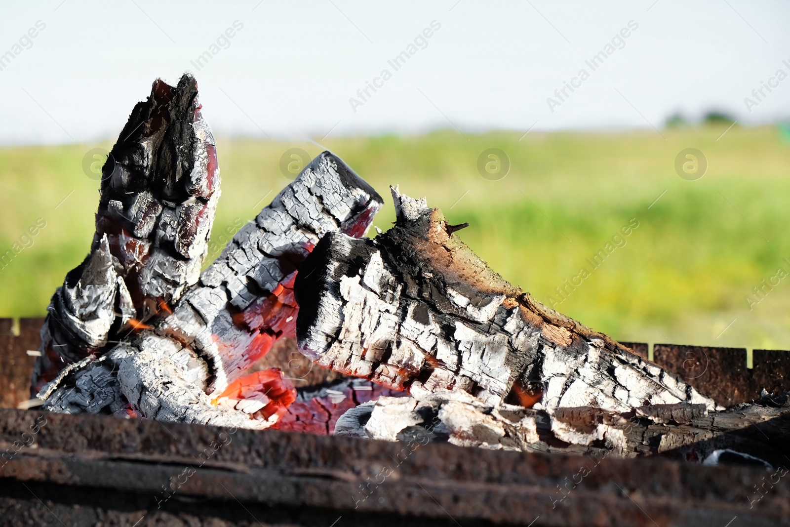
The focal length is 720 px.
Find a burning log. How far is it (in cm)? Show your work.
Location: (457, 325)
Endpoints: (302, 274), (713, 407)
Apparent size = √((713 - 302)² + (407 - 274)²) = 432 px
True size ≈ 25.0 cm
Distance = focal length · true size / apparent size = 720 · 25.0 / 432 = 41.7 cm
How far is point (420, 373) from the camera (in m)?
0.419
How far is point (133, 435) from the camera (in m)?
0.276
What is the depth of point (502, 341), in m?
0.415
